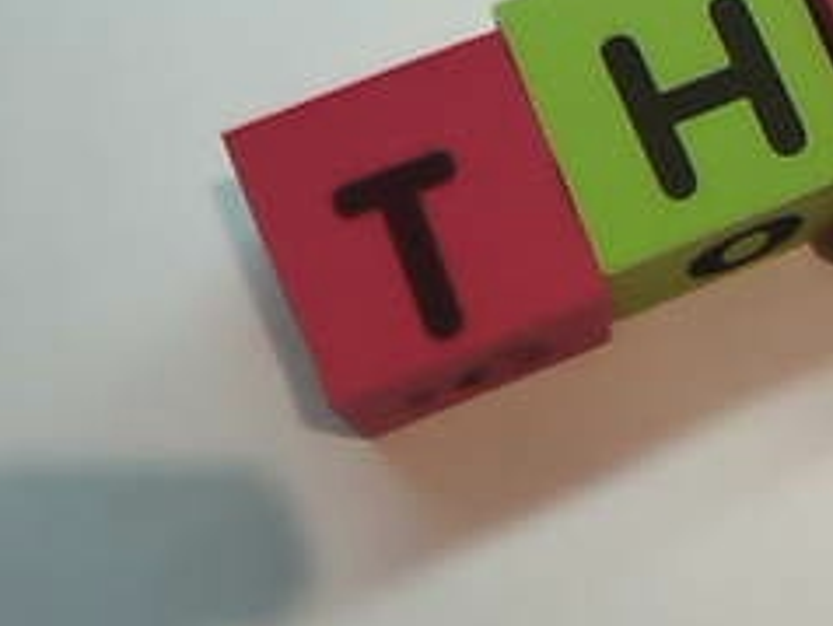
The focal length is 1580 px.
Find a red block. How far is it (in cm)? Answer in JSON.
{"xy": [407, 190], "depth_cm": 26.4}
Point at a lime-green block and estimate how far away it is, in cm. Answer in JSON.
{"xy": [694, 110], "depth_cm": 26.9}
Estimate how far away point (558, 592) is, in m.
0.298
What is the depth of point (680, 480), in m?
0.303
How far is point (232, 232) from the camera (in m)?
0.312
